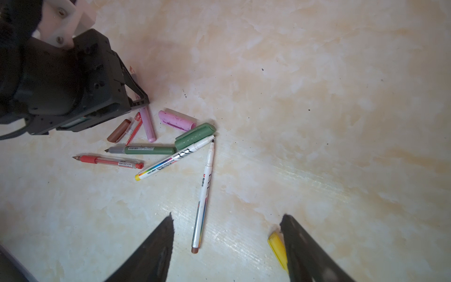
Input: If this picture were rotated 180 degrees, would the brown-ended white pen at 204,195 end up to the right or left of the yellow cap at 276,246?
Output: right
Input: If a cloth is pulled across the picture starting from the right edge, which gets covered first: the brown-ended white pen at 204,195 or the yellow cap at 276,246?
Output: the yellow cap
